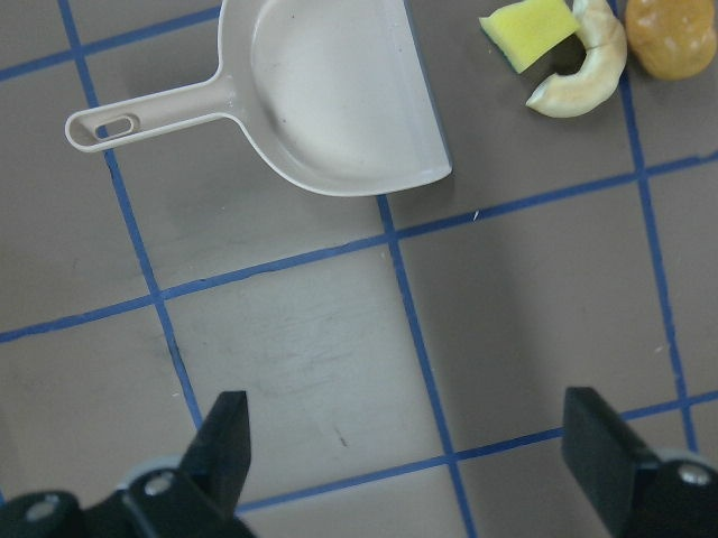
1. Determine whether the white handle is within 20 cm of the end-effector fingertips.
no
